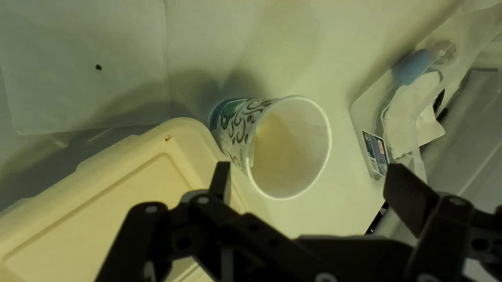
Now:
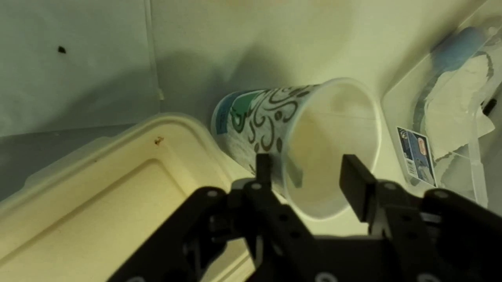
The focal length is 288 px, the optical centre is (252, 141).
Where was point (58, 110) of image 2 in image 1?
[93, 113]
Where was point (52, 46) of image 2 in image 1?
[91, 64]
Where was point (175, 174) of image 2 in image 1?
[180, 164]
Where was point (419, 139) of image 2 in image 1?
[378, 141]
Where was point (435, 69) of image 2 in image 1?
[394, 83]
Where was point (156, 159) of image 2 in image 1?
[165, 153]
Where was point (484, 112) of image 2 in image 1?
[437, 119]
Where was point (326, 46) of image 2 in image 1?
[303, 63]
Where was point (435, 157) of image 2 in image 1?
[395, 156]
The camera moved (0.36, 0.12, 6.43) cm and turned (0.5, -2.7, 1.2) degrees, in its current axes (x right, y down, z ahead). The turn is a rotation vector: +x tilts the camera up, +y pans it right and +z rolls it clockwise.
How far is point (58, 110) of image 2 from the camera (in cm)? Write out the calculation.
In image 1: (93, 113)
Lens distortion: small
With the camera's turn undone = (93, 113) rotated by (-0.5, 2.7, -1.2) degrees = (110, 119)
Parallax in x = 110 − 58 = 52 px
Pixels from centre = 110 − 252 = -142 px
Depth = (focal length × move right − pixels from centre × move ahead) ÷ parallax = (288 × 0.36 − (-142) × 6.43) ÷ 52 = (103.68 − (-913.06)) ÷ 52 = 1016.74 ÷ 52 = 19.6 cm
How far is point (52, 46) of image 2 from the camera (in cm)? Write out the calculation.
In image 1: (91, 64)
Lens distortion: small
With the camera's turn undone = (91, 64) rotated by (-0.5, 2.7, -1.2) degrees = (107, 72)
Parallax in x = 107 − 52 = 55 px
Pixels from centre = 107 − 252 = -145 px
Depth = (focal length × move right − pixels from centre × move ahead) ÷ parallax = (288 × 0.36 − (-145) × 6.43) ÷ 55 = (103.68 − (-932.35)) ÷ 55 = 1036.03 ÷ 55 = 18.8 cm
